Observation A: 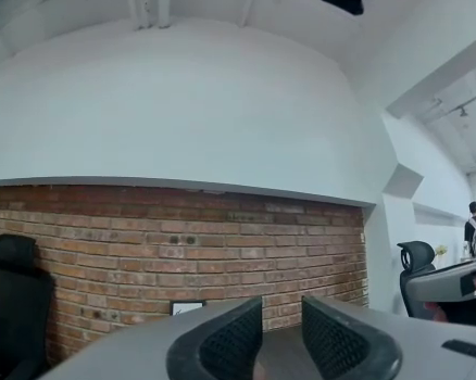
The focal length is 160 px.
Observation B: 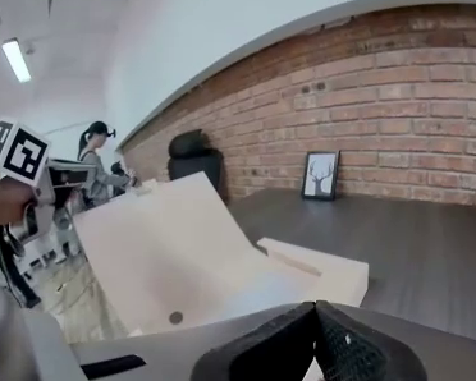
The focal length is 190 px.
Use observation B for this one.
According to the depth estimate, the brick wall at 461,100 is 11 inches from the camera.
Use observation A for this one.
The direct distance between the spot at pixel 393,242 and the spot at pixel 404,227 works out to 8 inches.
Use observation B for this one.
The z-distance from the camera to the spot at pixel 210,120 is 51 inches.
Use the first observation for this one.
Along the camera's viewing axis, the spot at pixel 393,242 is 25 inches out.
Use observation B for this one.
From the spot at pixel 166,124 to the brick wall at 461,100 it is 81 inches.
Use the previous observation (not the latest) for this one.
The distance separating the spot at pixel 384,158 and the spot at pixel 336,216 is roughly 19 inches.
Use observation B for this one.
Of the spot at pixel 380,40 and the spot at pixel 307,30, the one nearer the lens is the spot at pixel 380,40.
